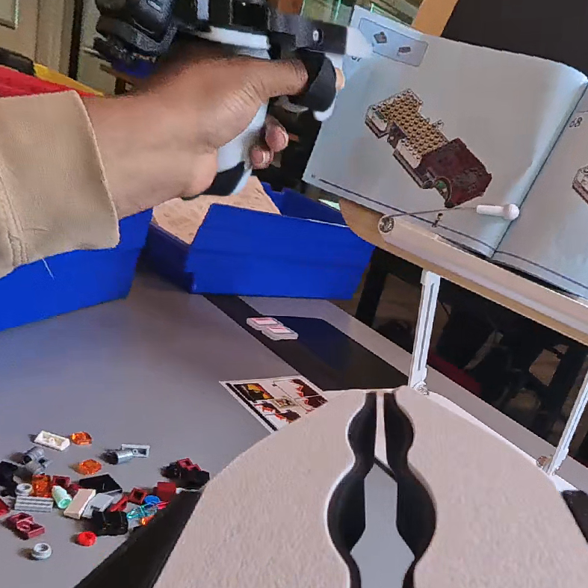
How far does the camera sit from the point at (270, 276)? Looks like 0.761 metres.
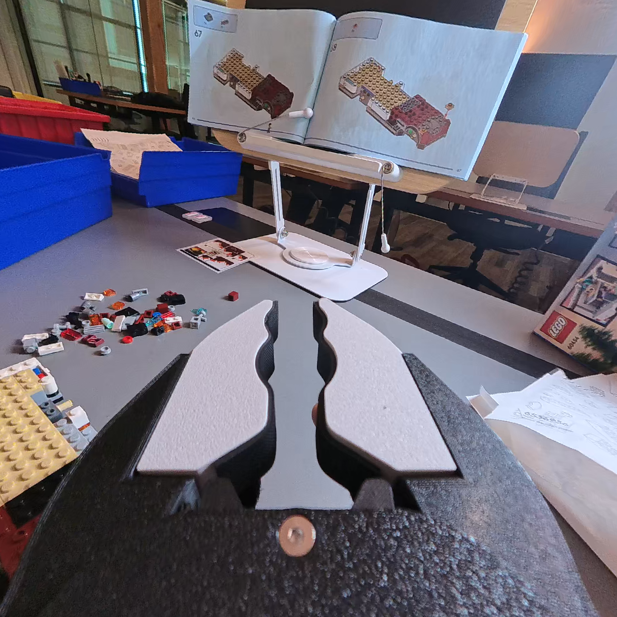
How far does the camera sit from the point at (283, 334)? Looks like 0.318 metres.
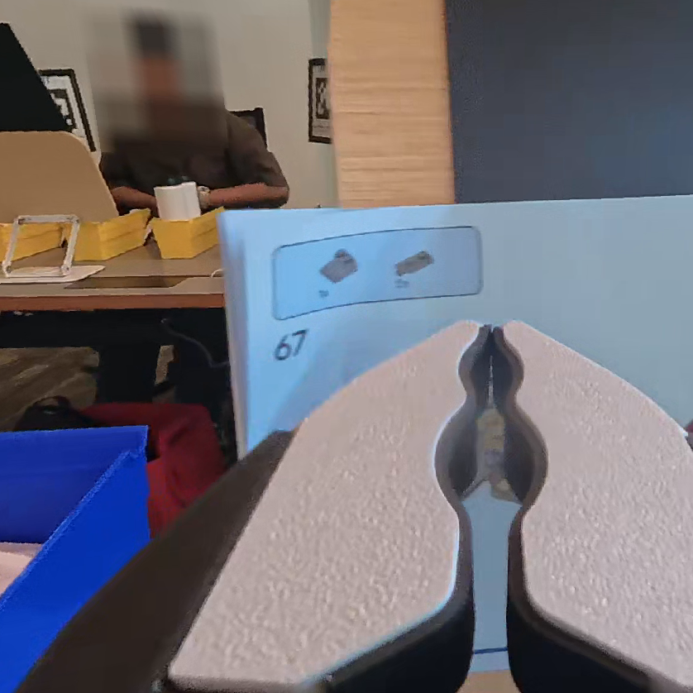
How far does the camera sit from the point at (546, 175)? Looks like 0.174 metres.
